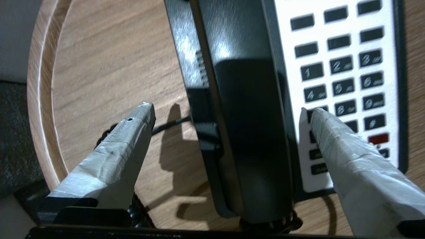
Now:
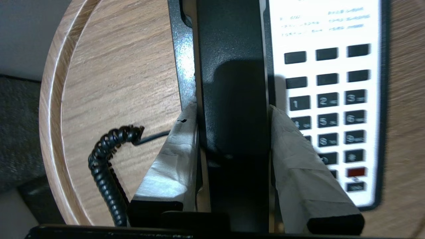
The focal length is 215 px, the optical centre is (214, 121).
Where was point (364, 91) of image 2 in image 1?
[380, 49]
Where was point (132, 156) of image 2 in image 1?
hidden
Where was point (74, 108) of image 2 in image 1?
[65, 96]
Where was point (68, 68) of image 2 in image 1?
[56, 52]
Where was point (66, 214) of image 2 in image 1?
hidden
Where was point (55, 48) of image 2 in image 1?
[40, 31]
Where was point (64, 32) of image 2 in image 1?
[48, 12]
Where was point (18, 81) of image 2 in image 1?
[6, 85]
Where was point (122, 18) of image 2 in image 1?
out of view
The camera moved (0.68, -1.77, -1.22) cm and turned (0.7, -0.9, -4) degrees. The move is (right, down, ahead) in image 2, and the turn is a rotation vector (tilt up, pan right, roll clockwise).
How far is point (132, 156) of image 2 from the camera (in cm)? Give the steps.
Match in image 1: hidden, so can't triangulate
Estimated depth ≈ 21.1 cm
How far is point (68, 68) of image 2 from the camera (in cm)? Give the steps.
Match in image 1: (56, 52)
Lens distortion: small
With the camera's turn undone = (56, 52) rotated by (-0.7, 0.9, 4) degrees = (67, 45)
Shift in y = 45 - 68 = -23 px
Pixels from centre = 45 - 121 = -76 px
Depth = (focal length * move down - pixels from centre * move ahead) / shift = (215 * (-1.77) - (-76) * (-1.22)) / (-23) = (-380.55 - 92.72) / (-23) = -473.27 / (-23) = 20.6 cm
